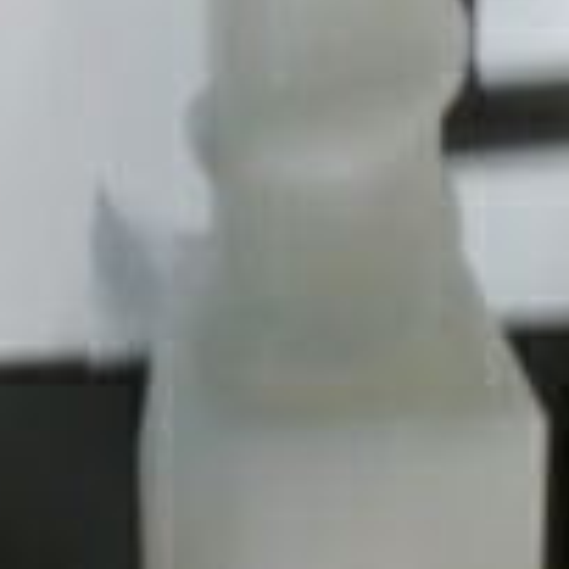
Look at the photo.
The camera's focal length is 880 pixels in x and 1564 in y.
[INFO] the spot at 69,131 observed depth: 10.6cm
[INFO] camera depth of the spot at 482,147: 10.8cm
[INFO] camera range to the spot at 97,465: 11.5cm
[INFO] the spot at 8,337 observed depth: 11.1cm
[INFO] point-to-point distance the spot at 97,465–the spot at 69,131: 2.5cm
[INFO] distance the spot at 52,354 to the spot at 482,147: 5.6cm
